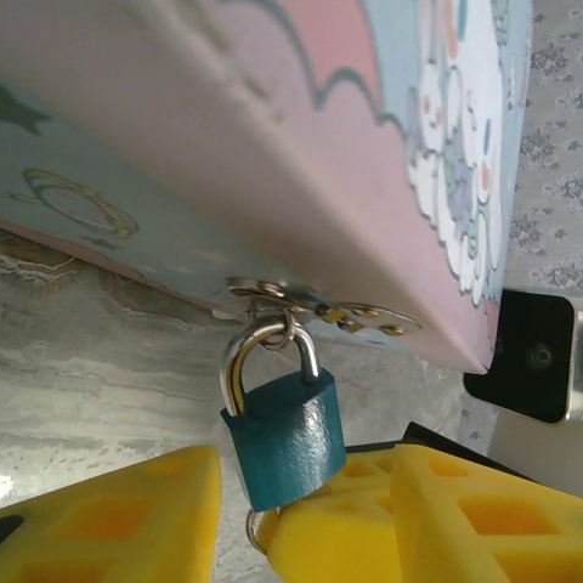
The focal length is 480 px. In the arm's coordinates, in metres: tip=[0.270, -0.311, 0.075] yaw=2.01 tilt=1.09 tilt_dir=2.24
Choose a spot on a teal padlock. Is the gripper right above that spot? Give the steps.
Teal padlock: pixel (282, 437)
Spot straight below the gripper: (252, 454)
Gap right in the image: about 0.006 m
Gap up in the image: about 0.003 m
Image right, in the arm's axes = (cos(yaw), sin(yaw)) = (cos(2.01), sin(2.01)) = (-0.425, 0.905)
Image up, in the arm's axes = (-sin(yaw), cos(yaw)) = (-0.905, -0.425)
Move = gap right * image right + gap up * image up = 0.006 * (-0.425, 0.905) + 0.003 * (-0.905, -0.425) = (-0.005, 0.004) m
Goal = tip + move = (0.270, -0.311) + (-0.005, 0.004) = (0.265, -0.307) m
Distance to move = sqrt((-0.005)^2 + 0.004^2) = 0.006 m
Lined up (within 0.02 m)? 0.006 < 0.02, so yes
